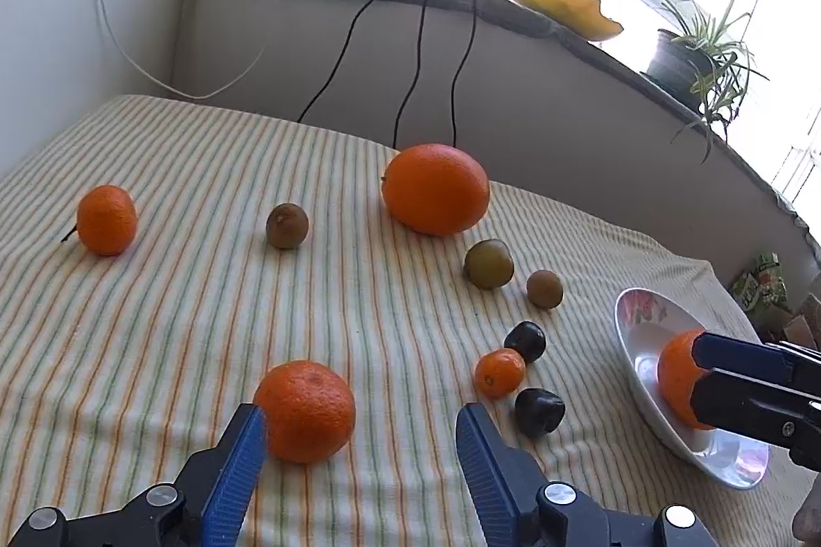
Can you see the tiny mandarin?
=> Yep.
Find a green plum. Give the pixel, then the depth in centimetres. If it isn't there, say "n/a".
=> [488, 263], 26.0 centimeters
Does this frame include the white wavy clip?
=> Nope.
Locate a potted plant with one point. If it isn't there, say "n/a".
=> [691, 57]
